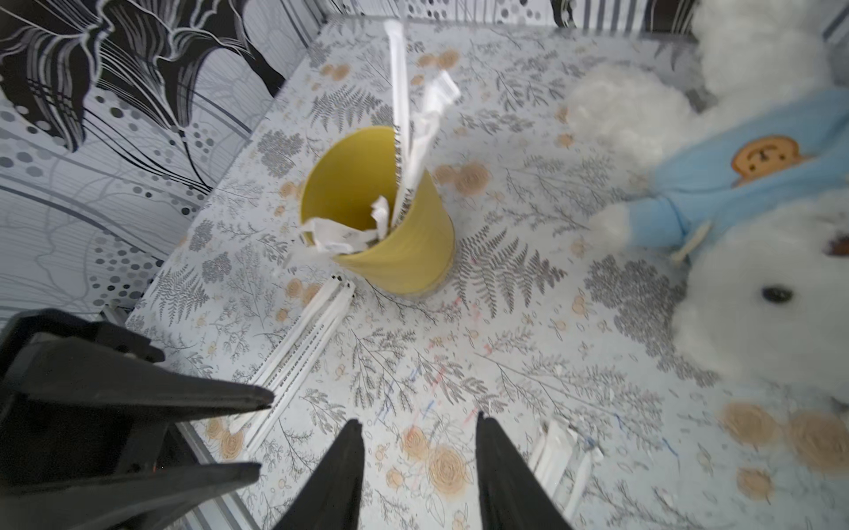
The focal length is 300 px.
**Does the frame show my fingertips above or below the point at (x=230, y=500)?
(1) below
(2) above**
2

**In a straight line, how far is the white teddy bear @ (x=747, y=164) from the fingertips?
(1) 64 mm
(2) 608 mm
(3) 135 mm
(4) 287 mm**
4

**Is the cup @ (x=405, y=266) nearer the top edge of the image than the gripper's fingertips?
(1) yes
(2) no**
1

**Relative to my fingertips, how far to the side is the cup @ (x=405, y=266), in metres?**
0.015 m left

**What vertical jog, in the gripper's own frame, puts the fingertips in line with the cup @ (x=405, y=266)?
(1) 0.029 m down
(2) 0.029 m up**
1

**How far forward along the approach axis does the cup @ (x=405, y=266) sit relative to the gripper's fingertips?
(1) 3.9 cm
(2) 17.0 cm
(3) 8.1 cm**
2

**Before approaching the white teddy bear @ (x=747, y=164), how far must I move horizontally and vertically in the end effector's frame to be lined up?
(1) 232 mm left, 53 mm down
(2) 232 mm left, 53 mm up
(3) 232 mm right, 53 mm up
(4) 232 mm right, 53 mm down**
3

